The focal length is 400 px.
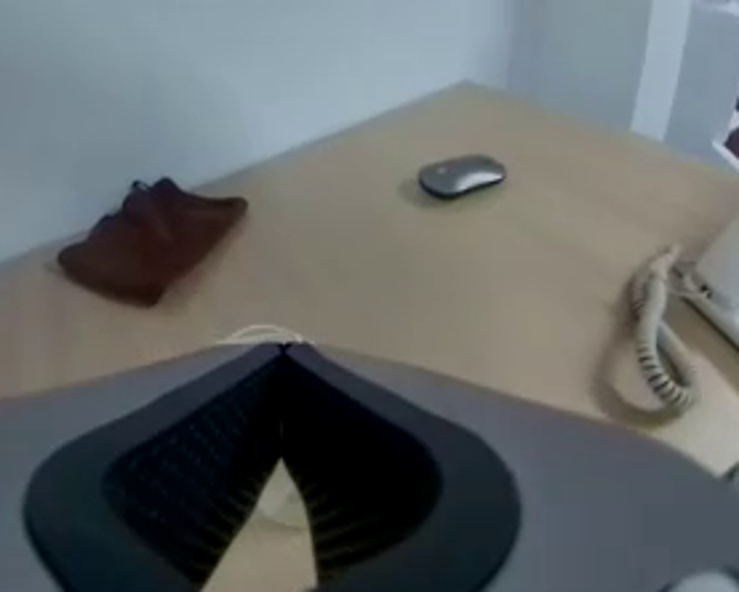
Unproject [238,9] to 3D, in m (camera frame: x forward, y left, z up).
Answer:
(0.368, 0.146, 0.328)

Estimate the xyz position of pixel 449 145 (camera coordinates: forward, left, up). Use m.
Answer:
(0.525, -0.114, 0.198)

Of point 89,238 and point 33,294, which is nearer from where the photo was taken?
point 33,294

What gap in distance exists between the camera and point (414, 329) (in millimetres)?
331

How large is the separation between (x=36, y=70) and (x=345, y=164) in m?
0.39

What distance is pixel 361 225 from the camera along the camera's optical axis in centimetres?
41.6

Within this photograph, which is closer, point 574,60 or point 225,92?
point 225,92

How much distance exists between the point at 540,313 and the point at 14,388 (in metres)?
0.43

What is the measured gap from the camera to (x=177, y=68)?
14.53 inches

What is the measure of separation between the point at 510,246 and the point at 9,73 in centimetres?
53.2

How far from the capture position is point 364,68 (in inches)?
21.35

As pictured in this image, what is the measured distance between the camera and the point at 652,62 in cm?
72.8

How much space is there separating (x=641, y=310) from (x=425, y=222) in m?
0.21

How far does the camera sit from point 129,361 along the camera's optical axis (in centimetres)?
30.1

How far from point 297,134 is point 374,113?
5.91 inches

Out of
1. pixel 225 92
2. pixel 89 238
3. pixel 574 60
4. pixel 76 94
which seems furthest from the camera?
pixel 574 60

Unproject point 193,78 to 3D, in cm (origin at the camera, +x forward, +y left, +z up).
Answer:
(39.0, 20.4, 24.6)

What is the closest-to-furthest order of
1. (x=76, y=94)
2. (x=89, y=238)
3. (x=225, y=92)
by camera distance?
(x=76, y=94) < (x=89, y=238) < (x=225, y=92)

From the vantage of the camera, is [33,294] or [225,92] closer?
[33,294]

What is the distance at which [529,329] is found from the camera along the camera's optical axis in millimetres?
326

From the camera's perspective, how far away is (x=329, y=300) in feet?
1.15

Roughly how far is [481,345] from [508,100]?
498 mm

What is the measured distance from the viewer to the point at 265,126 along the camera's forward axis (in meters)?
0.49
